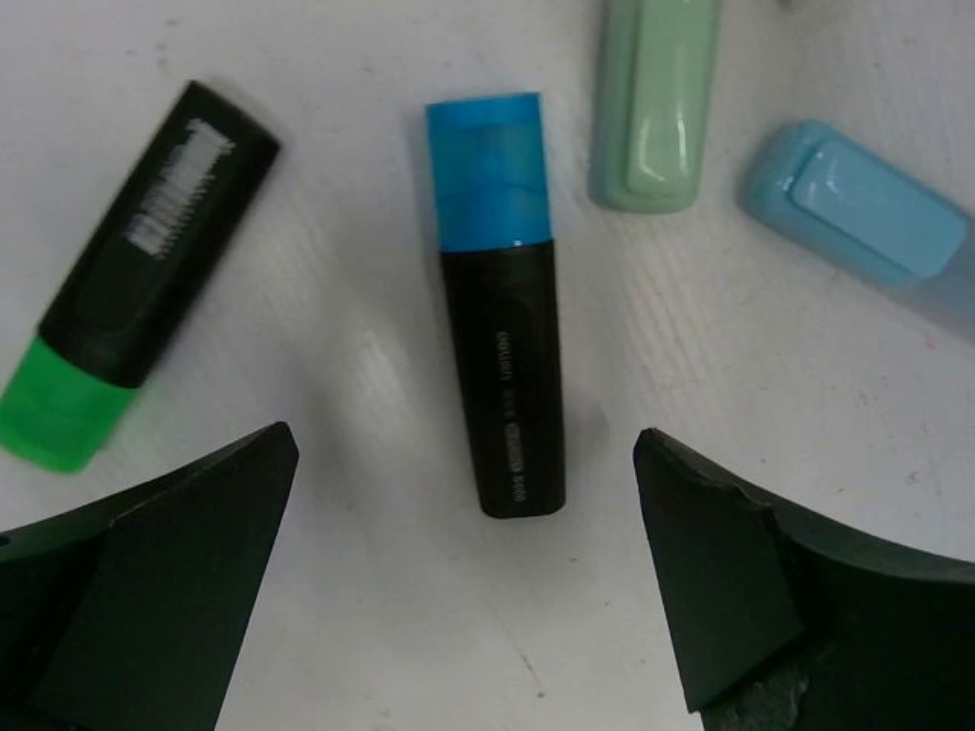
**Question:** Which has fewer pixel columns between it and the image's left edge: the pale green highlighter located at (661, 41) or the blue-capped black highlighter located at (485, 140)?
**Answer:** the blue-capped black highlighter

**Question:** With pixel x growing to the right, is the x of the pale green highlighter located at (661, 41) minus the x of the blue-capped black highlighter located at (485, 140) positive or negative?
**Answer:** positive

